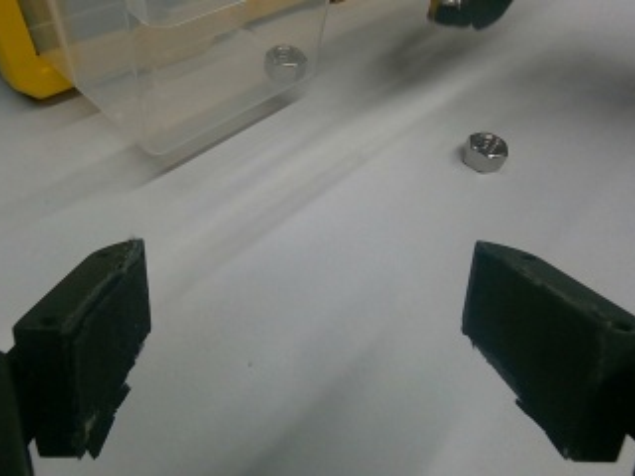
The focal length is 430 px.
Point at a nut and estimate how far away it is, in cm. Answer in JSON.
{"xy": [485, 151], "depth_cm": 24.2}
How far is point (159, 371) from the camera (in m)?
0.165
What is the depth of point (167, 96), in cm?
19.4
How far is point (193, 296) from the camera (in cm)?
18.6
